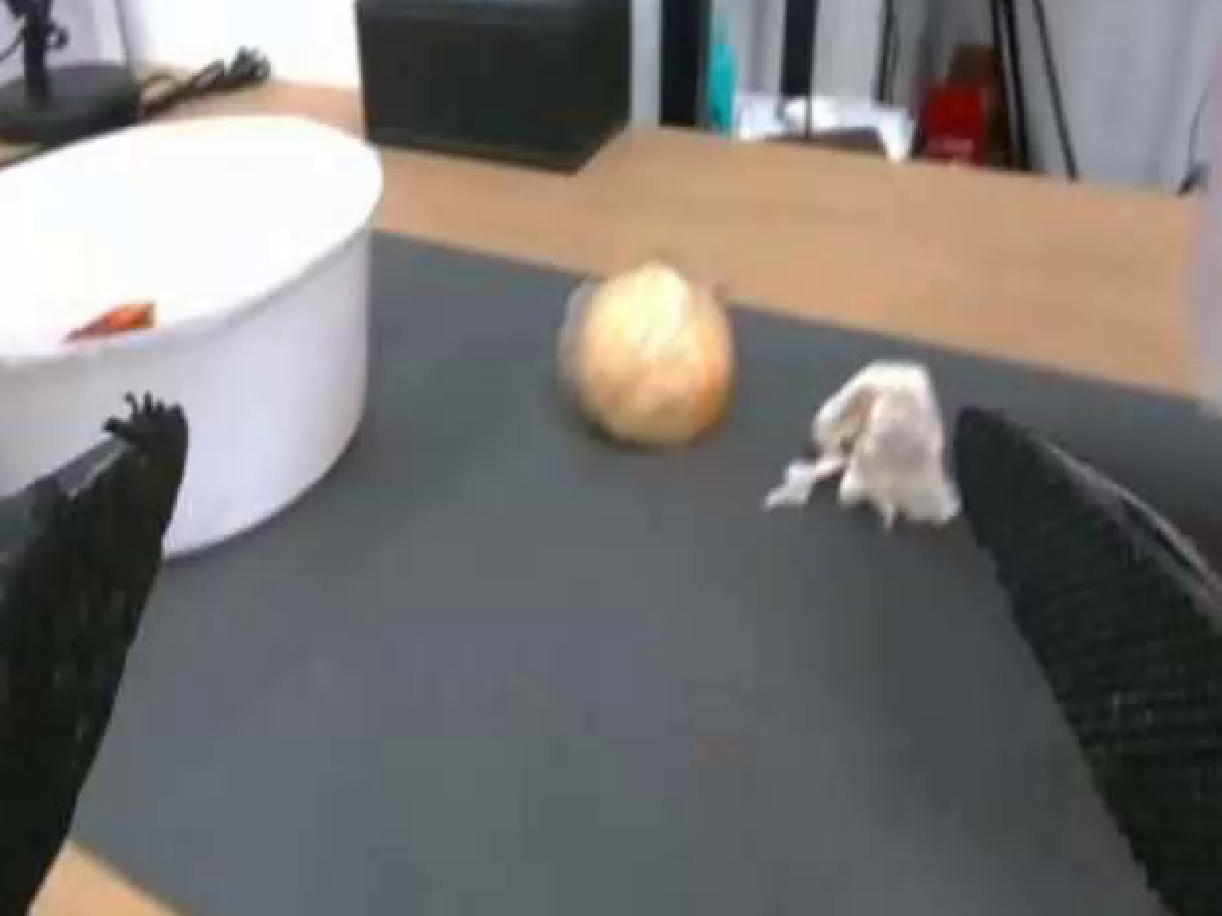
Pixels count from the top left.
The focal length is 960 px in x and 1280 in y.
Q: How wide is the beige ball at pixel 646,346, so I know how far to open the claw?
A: 3.3 in
